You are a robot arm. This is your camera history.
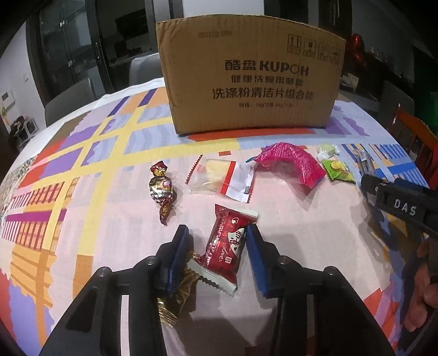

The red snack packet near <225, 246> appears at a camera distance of 102 mm.
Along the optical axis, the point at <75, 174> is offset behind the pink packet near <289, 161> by 50 mm.
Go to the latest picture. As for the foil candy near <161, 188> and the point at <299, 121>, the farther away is the point at <299, 121>.
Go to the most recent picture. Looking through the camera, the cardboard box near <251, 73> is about 149 mm away.
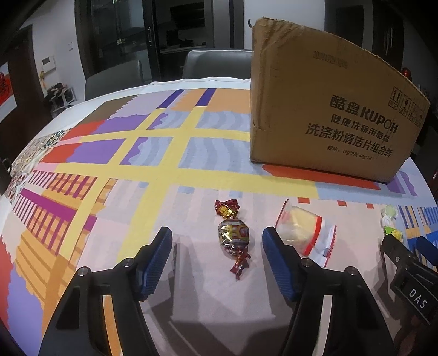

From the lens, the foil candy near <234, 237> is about 113 mm away.
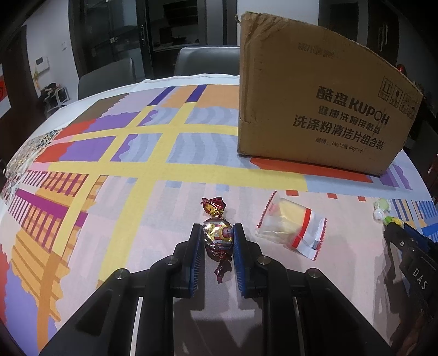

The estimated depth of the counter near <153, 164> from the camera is 181 mm.
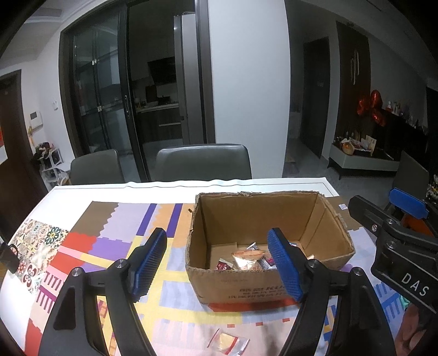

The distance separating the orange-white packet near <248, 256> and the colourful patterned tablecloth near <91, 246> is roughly 415 mm.
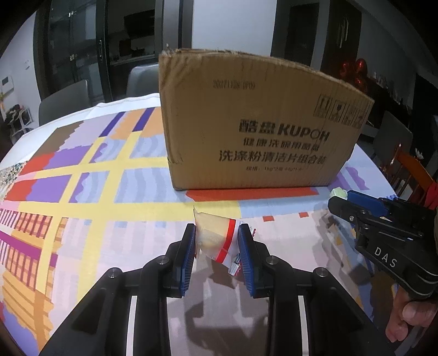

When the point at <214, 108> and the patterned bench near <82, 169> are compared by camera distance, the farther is the patterned bench near <82, 169>.
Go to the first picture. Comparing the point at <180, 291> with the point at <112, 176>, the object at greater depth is the point at <112, 176>.
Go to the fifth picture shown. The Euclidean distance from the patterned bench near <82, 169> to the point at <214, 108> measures 244 mm.
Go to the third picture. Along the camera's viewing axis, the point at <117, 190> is 157 mm out.
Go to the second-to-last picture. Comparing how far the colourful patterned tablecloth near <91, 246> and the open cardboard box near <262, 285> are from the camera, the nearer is the open cardboard box.
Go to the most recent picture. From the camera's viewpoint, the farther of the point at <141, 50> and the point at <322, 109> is the point at <141, 50>.
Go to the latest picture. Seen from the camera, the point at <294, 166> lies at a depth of 178 mm.
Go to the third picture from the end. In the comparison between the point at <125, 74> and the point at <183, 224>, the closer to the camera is the point at <183, 224>.
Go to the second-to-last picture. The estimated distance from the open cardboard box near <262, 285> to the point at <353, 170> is 2514 mm.
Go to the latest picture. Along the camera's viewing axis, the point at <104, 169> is 219 mm out.
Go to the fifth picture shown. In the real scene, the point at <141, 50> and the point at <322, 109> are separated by 3539 mm, point to point.
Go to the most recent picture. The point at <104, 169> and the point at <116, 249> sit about 140 mm from each other.
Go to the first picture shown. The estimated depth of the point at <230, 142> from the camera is 196 mm.
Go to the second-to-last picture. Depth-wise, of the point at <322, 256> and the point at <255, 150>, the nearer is the point at <322, 256>.
